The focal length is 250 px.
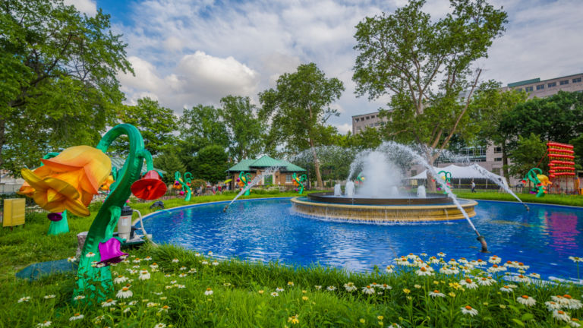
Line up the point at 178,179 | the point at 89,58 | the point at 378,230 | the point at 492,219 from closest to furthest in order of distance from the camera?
the point at 378,230
the point at 492,219
the point at 89,58
the point at 178,179

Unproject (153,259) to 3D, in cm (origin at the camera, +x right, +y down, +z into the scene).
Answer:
(-311, 215, 571)

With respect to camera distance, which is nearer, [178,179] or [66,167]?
[66,167]

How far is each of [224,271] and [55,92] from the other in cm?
1406

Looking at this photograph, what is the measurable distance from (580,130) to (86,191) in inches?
2108

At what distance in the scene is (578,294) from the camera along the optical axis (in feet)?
10.2

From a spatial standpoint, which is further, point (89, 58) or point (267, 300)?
point (89, 58)

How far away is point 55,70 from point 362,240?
1916 centimetres

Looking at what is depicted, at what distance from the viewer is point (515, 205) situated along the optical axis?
62.3ft

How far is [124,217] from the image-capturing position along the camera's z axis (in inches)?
270

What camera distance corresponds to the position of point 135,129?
10.2 feet

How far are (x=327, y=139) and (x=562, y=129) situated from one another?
110 ft

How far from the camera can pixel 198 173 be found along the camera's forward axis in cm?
4497

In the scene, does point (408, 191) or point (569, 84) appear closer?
point (408, 191)

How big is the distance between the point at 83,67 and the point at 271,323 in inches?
779

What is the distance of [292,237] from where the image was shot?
9453 millimetres

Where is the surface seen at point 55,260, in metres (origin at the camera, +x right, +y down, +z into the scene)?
(-5.12, 2.10, 5.49)

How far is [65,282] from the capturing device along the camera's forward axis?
345 centimetres

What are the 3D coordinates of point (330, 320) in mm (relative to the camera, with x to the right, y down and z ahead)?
(443, 1775, 2861)

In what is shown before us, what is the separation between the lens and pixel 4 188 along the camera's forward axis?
33719 millimetres

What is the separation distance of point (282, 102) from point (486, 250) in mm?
32478

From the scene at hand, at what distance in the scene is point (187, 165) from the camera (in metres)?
46.6

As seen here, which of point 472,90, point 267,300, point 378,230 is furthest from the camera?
point 472,90
